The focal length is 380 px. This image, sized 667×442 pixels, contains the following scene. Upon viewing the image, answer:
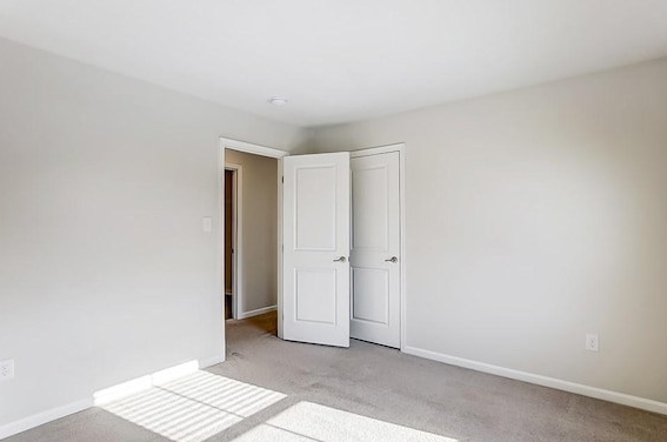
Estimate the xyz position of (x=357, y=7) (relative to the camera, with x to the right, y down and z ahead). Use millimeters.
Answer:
(125, -1099, 2000)

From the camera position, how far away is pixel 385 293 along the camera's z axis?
396cm

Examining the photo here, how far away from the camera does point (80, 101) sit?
8.96 ft

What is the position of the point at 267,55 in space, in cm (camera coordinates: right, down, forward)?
(-43, -109, 259)

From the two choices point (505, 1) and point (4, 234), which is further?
point (4, 234)

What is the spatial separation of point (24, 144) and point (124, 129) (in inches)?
24.8

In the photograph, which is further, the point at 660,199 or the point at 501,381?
the point at 501,381

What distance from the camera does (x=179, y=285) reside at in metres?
3.28

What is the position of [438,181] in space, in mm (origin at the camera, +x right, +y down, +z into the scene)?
(984, -367, 3550)

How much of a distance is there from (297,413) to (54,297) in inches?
68.6

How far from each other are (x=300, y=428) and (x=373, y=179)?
253 centimetres

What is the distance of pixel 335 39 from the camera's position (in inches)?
92.4

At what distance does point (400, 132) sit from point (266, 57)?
65.7 inches

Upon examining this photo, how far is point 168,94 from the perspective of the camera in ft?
10.6

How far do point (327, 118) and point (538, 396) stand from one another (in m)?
3.14

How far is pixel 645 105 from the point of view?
2.51 m

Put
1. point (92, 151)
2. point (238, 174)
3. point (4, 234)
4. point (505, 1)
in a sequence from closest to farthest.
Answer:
point (505, 1) < point (4, 234) < point (92, 151) < point (238, 174)

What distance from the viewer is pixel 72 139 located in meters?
2.68

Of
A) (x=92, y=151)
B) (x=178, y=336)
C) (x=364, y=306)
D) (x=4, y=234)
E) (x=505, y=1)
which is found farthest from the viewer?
(x=364, y=306)

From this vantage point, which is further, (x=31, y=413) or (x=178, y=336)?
(x=178, y=336)

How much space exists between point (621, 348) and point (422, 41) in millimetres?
2484

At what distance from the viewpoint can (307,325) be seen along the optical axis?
415 centimetres

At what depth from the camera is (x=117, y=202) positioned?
9.45 feet
